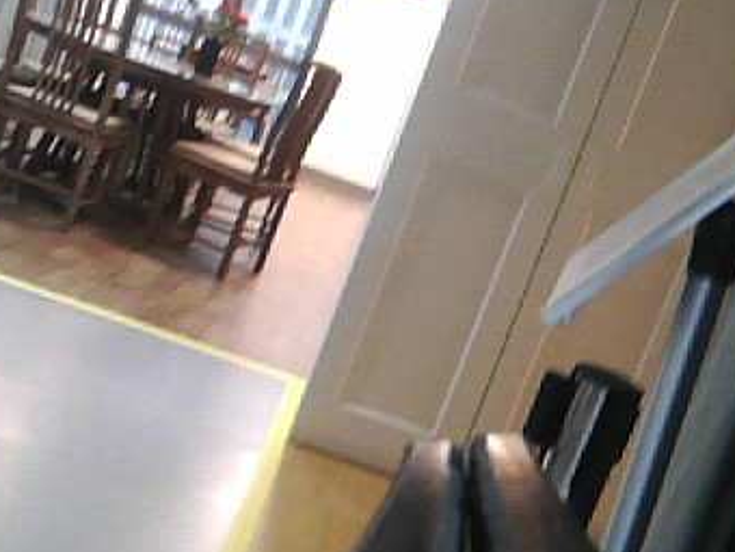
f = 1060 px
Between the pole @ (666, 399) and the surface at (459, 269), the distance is 1.87m.
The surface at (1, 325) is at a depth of 3.12m.
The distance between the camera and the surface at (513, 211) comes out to 2.49m.
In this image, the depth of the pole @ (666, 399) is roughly 0.71m.
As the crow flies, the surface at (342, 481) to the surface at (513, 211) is 0.80m.
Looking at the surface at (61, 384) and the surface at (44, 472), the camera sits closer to the surface at (44, 472).
